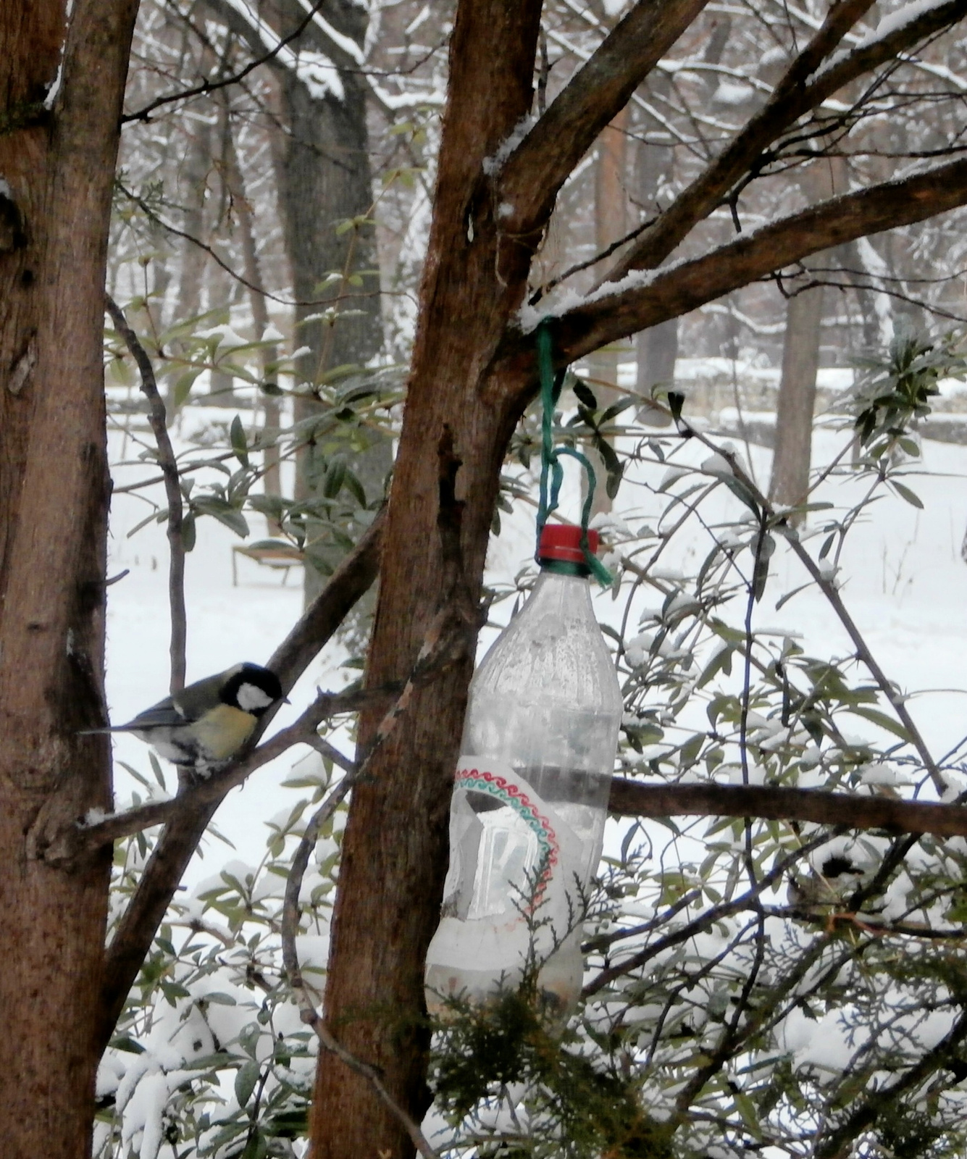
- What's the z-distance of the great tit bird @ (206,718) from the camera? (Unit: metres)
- The depth is 1.328 m.
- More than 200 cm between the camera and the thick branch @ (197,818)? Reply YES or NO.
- NO
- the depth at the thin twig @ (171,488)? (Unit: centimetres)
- 116.0 cm, roughly.
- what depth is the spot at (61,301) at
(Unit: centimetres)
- The depth is 104.7 cm.
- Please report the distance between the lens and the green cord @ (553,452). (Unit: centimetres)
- Estimated at 103.5 cm.
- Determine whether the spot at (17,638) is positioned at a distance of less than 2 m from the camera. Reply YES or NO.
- YES
